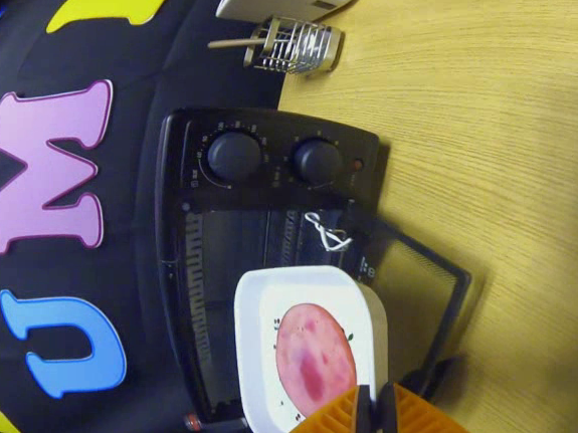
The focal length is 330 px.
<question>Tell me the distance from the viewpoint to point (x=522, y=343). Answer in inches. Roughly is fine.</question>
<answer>6 inches</answer>
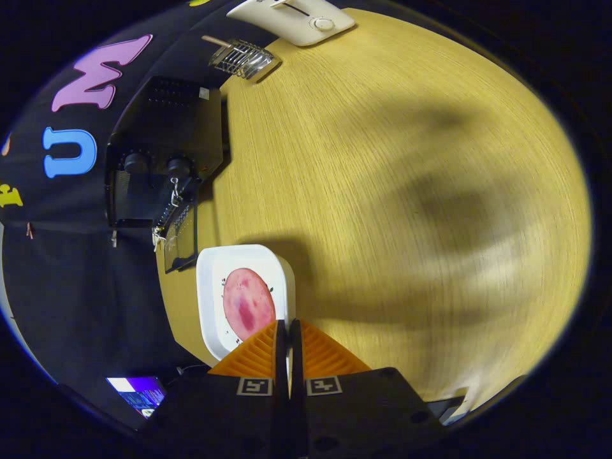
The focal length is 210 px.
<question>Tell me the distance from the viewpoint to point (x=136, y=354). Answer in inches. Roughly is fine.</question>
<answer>25 inches</answer>
